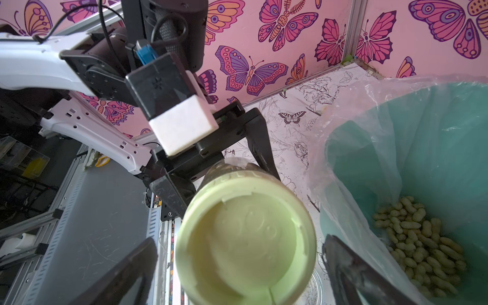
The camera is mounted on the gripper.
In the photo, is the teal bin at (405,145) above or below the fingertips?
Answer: above
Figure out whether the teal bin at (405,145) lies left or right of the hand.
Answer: right
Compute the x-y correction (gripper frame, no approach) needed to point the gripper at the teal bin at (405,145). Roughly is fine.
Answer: right by 25 centimeters / down by 2 centimeters
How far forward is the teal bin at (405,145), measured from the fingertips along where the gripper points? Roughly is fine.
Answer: ~17 centimeters
